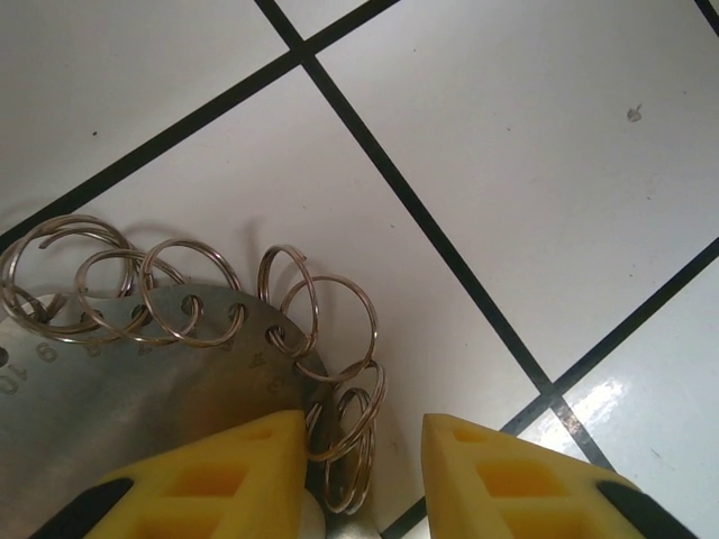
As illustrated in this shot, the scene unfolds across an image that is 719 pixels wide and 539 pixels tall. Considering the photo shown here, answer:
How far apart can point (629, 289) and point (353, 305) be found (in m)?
0.071

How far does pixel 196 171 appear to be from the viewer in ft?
0.317

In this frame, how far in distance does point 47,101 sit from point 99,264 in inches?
1.42

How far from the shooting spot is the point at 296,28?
10.2 cm

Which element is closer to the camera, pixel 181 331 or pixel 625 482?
pixel 625 482

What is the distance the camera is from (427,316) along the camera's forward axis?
0.339 ft

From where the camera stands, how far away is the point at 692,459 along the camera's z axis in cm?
11.2

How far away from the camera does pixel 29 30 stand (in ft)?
0.305

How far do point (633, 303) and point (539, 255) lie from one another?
0.093ft

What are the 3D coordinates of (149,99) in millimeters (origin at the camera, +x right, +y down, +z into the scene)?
(-45, -38, 96)

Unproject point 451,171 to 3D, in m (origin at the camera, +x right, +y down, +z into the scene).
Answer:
(0.022, -0.024, 0.106)

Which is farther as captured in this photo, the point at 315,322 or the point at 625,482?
the point at 315,322

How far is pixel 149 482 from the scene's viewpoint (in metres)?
0.064

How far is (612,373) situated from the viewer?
0.110 meters

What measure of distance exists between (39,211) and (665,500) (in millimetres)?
161

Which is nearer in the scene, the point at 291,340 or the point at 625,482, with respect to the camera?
the point at 625,482

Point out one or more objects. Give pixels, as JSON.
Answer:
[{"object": "keyring", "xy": [142, 321]}]

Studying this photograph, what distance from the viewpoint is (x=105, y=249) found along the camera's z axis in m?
0.093
